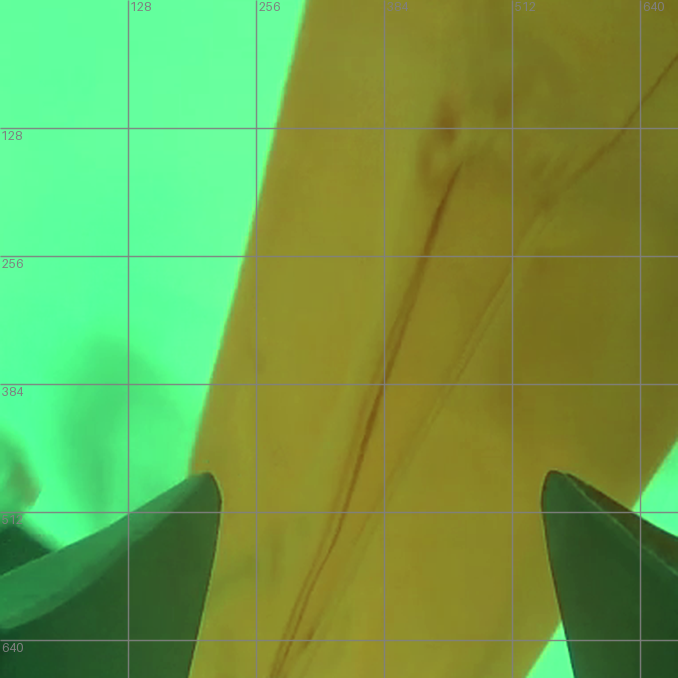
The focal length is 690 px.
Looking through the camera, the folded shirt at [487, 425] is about 0.313 m away.
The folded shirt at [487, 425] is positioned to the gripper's right.
